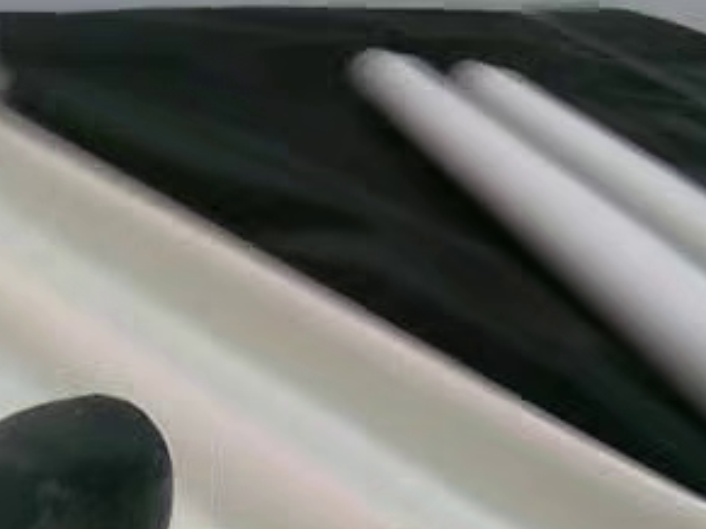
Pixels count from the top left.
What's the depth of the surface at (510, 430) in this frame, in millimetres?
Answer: It's 231 millimetres away.
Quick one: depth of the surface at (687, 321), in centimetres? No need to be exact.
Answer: I'd say 31 centimetres.
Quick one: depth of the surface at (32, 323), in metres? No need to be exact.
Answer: It's 0.28 metres away.
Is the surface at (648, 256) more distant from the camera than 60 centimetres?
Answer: No.
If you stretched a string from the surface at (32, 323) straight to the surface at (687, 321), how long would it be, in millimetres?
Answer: Approximately 200 millimetres.
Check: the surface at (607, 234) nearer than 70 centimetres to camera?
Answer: Yes.
